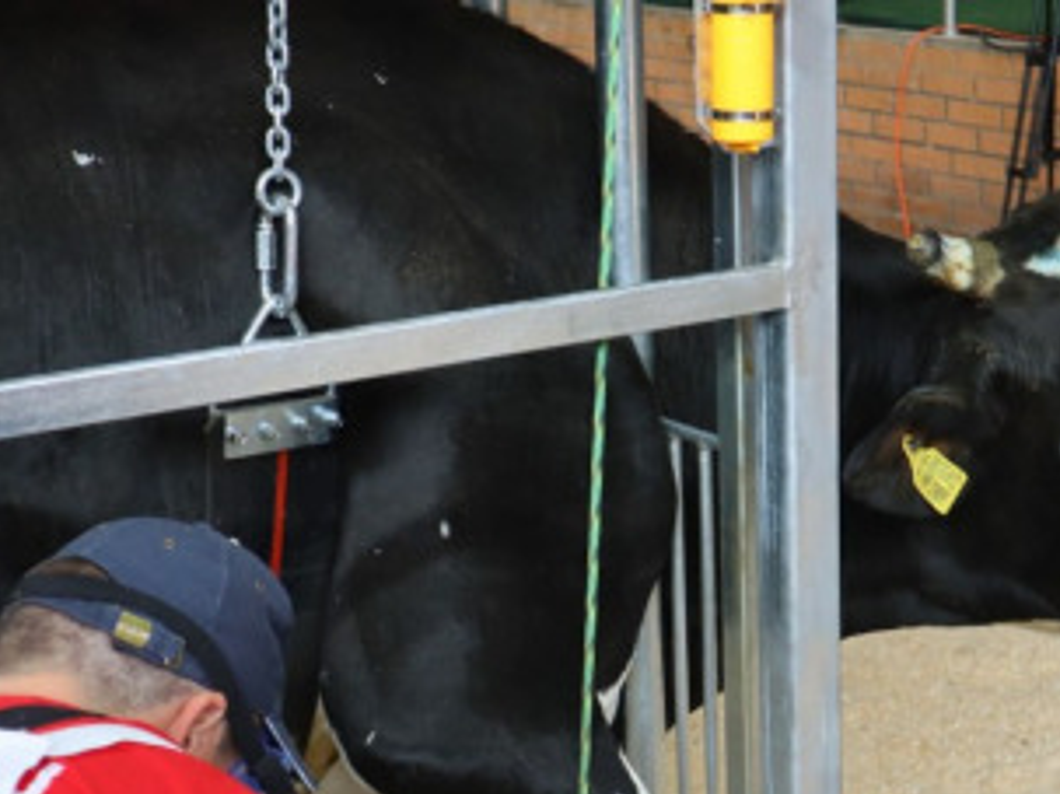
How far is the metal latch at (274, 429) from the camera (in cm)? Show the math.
Opposite edges: (218, 434), (340, 416)
Real span ≈ 13.9 cm
Span in the image = √((340 − 218)² + (434 − 416)²) = 123 px
Focal length ≈ 2440 px
Distance = focal length × real span / span in the image = 2440 × 13.9 / 123 = 275.7 cm
